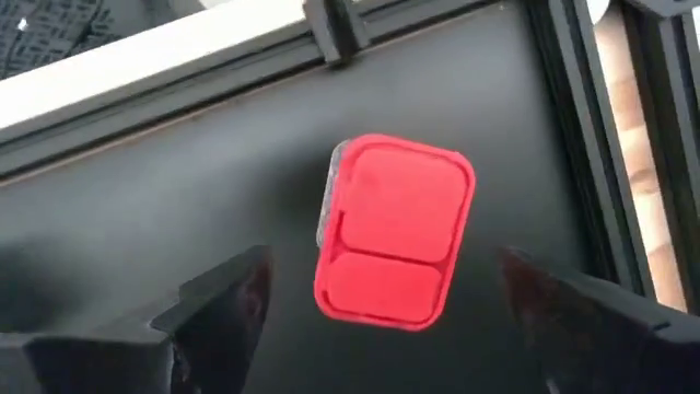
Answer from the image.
Would a ruler show the red square-capped spice jar near (x=405, y=184) as wider than 35 mm? yes
